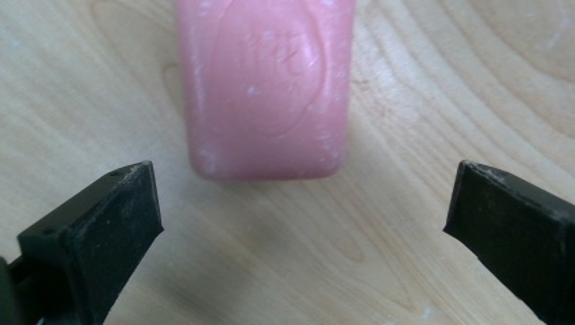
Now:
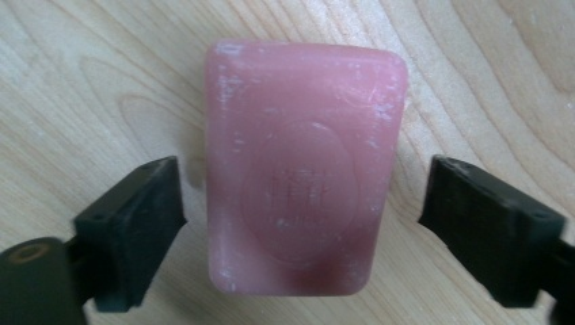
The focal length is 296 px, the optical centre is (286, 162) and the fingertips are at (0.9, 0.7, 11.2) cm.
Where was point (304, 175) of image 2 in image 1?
[269, 38]
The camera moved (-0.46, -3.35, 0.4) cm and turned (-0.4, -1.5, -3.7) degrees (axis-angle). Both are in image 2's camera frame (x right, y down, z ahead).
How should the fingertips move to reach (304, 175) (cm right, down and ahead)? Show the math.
Same point in image 1: (269, 38)
Lens distortion: small
Without the rotation = (269, 38) rotated by (0.4, 1.5, 3.7) degrees = (285, 35)
Parallax in y = 35 - 175 = -140 px
Pixels from centre = 35 - 162 = -127 px
Depth = (focal length * move down - pixels from centre * move ahead) / parallax = (296 * (-3.35) - (-127) * 0.4) / (-140) = (-991.6 - (-50.8)) / (-140) = -940.8 / (-140) = 6.7 cm
Right of the camera = (x - centre x) * depth / focal length = (304 - 286) * 6.7 / 296 = 0.4 cm
Down from the camera = (y - centre y) * depth / focal length = (175 - 162) * 6.7 / 296 = 0.3 cm
Offset = (right, down, depth) - fingertips = (0.4, 0.3, 6.7) - (0.9, 0.7, 11.2) = (-0.5, -0.4, -4.5) cm
Would closing now pinch that exact spot? maybe
